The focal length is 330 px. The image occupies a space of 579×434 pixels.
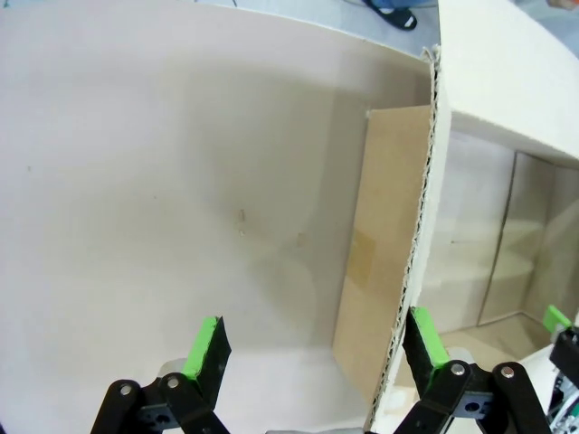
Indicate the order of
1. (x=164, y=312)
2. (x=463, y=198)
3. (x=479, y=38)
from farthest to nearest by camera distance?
(x=463, y=198)
(x=164, y=312)
(x=479, y=38)

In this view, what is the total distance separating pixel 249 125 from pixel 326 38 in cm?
10.3

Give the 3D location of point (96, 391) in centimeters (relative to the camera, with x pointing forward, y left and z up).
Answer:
(27.2, 20.4, -18.0)

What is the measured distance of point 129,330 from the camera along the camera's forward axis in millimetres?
267

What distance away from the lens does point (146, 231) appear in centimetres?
25.2

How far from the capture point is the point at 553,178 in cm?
38.0

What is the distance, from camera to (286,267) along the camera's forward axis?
29.4 cm

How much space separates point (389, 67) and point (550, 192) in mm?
337

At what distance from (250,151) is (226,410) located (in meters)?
0.275

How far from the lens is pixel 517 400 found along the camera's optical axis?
7.0 cm

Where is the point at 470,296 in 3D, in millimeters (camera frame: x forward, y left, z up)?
(375, -235, -96)

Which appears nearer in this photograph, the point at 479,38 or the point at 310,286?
the point at 479,38

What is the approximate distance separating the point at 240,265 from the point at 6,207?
221 mm

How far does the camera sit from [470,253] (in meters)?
0.356

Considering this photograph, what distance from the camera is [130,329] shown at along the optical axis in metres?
0.267

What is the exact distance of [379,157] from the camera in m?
0.261

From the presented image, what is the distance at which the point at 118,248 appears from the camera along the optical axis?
0.248 metres

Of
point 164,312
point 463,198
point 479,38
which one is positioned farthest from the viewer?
point 463,198

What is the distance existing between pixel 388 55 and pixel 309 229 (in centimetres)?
18.0

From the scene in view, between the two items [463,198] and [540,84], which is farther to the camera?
[463,198]

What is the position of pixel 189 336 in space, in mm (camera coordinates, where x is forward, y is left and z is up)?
(285, 94, -107)

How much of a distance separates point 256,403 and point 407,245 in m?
0.246

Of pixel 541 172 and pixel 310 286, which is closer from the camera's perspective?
pixel 310 286
